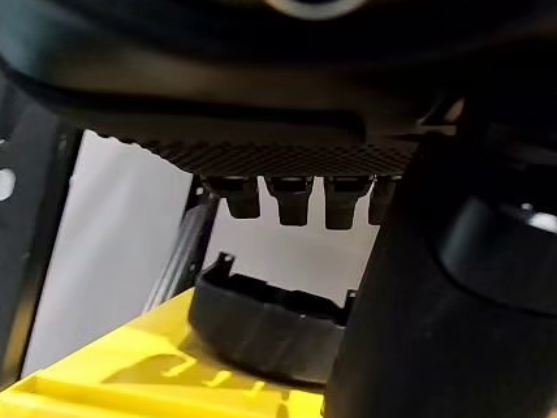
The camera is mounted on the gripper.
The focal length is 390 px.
The z-distance from the camera to point x=365, y=319 is 7.0 centimeters.
A straight line from point x=69, y=149 to point x=365, y=319 would be 15.9 centimeters long.
Between point x=215, y=146 and point x=69, y=149, the one that lies farther from the camera is point x=69, y=149.
Point x=29, y=142 appears at a camera distance of 18.2 centimeters.
Of point x=292, y=12 and point x=344, y=155, the one farther from the camera is point x=344, y=155.
